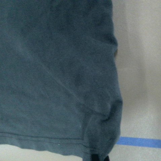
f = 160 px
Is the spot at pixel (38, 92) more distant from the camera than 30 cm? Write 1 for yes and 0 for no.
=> 0
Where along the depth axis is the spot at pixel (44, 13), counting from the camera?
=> roughly 16.1 cm
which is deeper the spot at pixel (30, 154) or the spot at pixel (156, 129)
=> the spot at pixel (30, 154)
